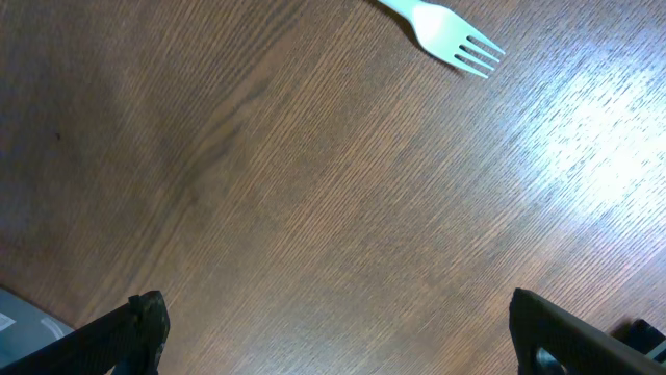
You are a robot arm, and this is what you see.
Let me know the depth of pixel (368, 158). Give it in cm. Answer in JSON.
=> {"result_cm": 23.1}
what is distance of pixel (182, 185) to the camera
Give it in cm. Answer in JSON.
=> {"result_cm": 24.5}
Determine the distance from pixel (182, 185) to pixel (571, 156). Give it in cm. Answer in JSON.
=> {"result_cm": 27.0}
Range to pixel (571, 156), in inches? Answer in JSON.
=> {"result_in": 8.8}
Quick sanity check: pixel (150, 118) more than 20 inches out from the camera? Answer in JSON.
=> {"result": false}
